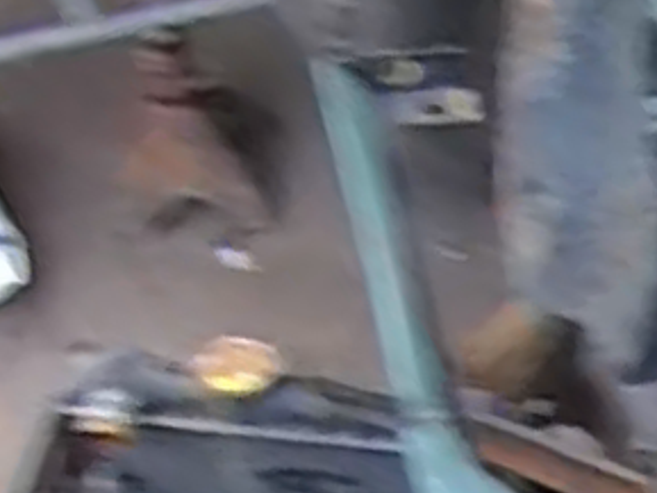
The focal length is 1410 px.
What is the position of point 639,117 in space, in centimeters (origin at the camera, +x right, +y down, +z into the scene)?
(15.9, -6.7, 71.1)

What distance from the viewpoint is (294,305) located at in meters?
1.85

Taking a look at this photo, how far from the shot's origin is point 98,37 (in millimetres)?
1819

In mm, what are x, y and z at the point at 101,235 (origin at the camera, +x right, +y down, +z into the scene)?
(-276, -13, 1864)

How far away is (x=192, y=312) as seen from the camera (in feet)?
6.07

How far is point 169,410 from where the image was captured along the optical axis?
1258mm

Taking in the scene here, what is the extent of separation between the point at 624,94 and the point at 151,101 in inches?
48.17

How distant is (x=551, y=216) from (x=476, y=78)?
93 mm

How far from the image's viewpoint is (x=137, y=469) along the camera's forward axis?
1371 mm

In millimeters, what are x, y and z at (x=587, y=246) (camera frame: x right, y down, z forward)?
(144, 0, 777)

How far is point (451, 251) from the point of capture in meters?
1.90

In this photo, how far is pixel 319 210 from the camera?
1916 millimetres

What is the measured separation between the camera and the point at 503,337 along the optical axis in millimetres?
1524

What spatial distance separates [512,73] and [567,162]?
6.0cm

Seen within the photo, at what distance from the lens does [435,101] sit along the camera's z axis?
780mm
